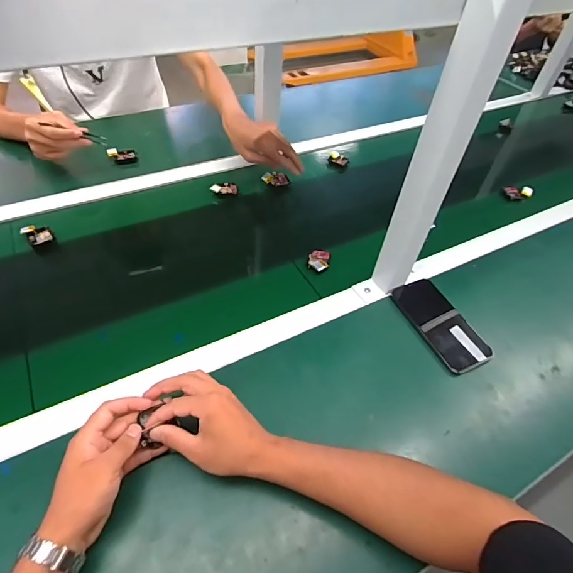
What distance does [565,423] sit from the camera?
1.609 ft

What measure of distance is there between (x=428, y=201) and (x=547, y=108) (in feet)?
3.595

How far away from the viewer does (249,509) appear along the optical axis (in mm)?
400

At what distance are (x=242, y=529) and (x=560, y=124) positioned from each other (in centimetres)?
129.9

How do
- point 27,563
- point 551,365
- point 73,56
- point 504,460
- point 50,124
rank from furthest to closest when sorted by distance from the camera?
point 50,124 → point 551,365 → point 504,460 → point 27,563 → point 73,56

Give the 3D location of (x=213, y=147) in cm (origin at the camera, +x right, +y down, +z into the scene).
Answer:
(-20.4, -39.2, 107.8)

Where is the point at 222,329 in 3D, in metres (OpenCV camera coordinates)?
(-0.106, 0.071, 0.630)

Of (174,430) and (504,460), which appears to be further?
(504,460)

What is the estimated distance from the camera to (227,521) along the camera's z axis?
39.2 centimetres

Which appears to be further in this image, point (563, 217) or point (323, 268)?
point (563, 217)

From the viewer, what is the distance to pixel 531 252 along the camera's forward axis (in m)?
0.685

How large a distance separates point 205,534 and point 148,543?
5.5 cm

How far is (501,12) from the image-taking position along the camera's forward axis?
331 millimetres

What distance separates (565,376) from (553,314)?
12.1 cm

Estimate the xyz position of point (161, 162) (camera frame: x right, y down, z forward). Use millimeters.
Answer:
(-364, -363, 1118)

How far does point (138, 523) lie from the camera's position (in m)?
0.386

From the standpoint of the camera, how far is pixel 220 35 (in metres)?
0.277

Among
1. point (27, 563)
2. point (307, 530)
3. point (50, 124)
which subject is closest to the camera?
point (27, 563)

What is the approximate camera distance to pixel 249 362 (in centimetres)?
51.4

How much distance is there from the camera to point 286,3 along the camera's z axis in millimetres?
283

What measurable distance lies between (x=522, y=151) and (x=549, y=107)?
17.4 centimetres

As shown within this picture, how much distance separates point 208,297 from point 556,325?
543mm
